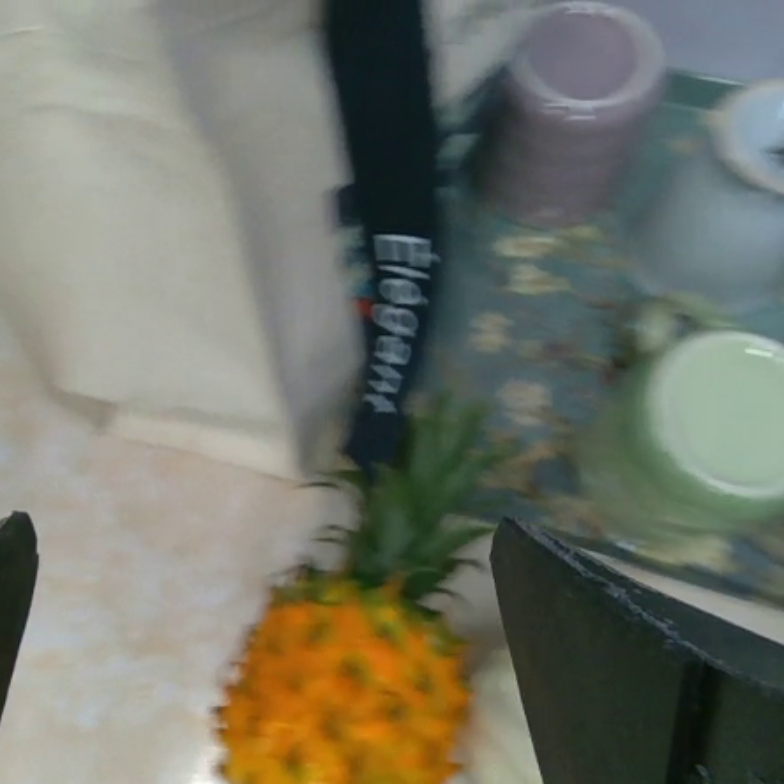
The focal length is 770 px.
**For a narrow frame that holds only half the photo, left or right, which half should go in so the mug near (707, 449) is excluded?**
left

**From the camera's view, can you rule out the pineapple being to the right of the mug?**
yes

